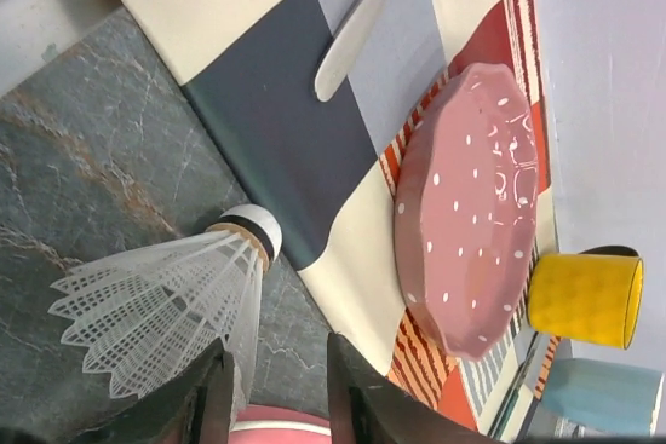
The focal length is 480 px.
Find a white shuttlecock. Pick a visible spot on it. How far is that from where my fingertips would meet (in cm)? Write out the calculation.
Where the fingertips would meet: pixel (280, 346), depth ≈ 14.9 cm
White shuttlecock: pixel (148, 309), depth ≈ 16.1 cm
Forward = object depth − fingertip depth = 16.1 − 14.9 = 1.2 cm
Right of the fingertips ≈ -4.5 cm
Down from the fingertips ≈ -1.1 cm
Distance = √(forward² + right² + down²) = √(1.2² + (-4.5)² + (-1.1)²) = 4.8 cm
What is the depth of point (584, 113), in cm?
45.8
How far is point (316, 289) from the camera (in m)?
0.228
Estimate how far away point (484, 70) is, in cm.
29.8
